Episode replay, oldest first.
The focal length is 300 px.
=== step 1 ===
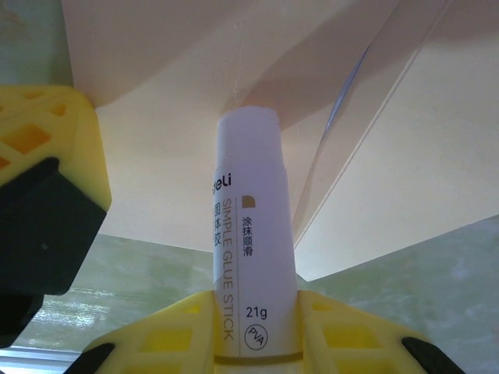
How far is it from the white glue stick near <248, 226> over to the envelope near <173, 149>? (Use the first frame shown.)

They're about 54 mm apart.

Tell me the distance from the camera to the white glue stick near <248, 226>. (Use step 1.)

87 mm or so.

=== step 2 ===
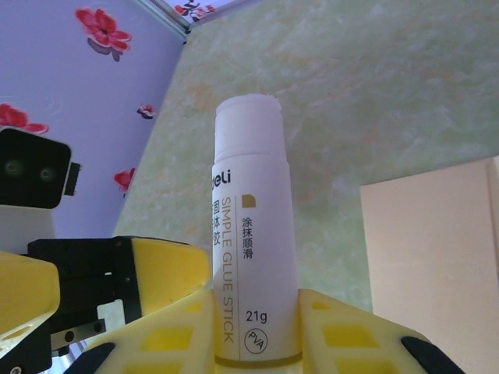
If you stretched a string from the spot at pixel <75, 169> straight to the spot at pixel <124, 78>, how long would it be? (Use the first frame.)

Around 37 mm, point to point.

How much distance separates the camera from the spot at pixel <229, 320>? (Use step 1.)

The spot at pixel <229, 320> sits about 80 mm away.

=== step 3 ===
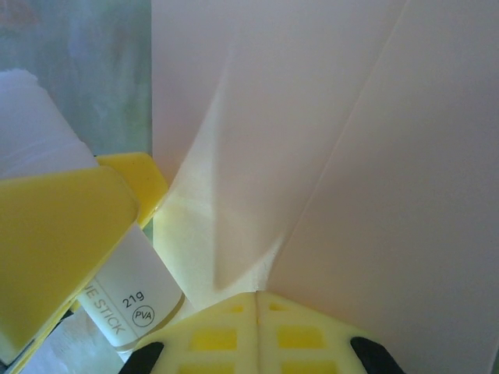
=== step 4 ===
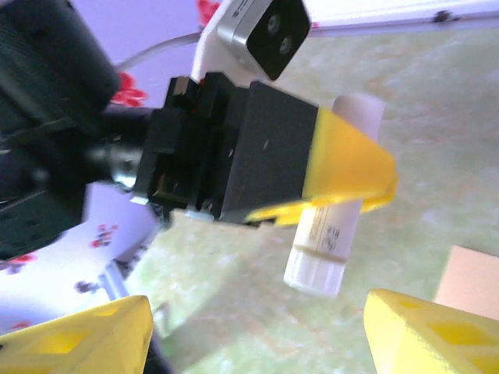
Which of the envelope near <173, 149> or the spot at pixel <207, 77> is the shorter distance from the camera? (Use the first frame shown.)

Closer: the spot at pixel <207, 77>

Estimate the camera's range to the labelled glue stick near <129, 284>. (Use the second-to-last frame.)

That's 79 mm.

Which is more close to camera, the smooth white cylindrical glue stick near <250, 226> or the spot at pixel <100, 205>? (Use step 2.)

The nearer one is the smooth white cylindrical glue stick near <250, 226>.

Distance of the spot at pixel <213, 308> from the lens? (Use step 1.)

Close to 82 mm.

